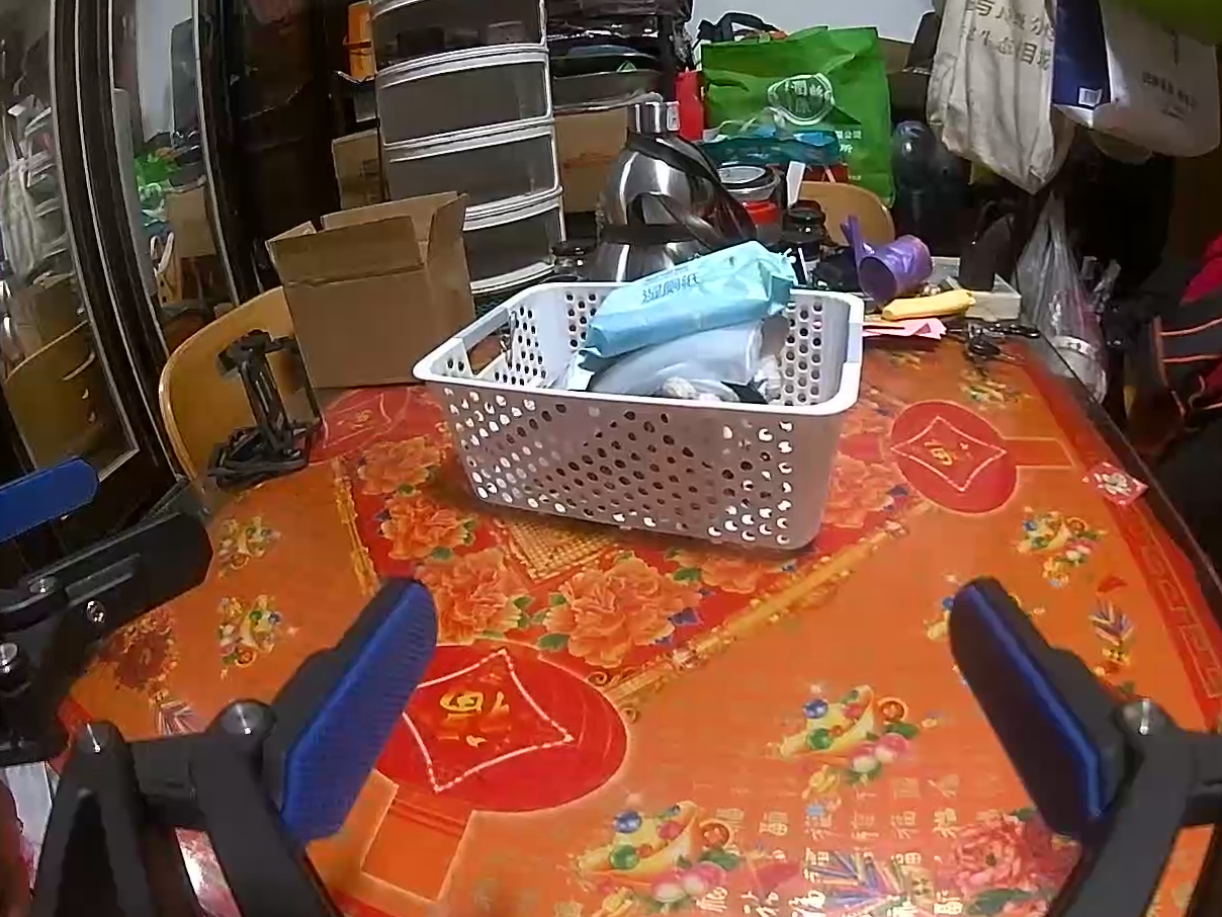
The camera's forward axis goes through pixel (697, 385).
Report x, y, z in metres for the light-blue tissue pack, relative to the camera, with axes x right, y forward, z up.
(0.028, 0.407, 0.076)
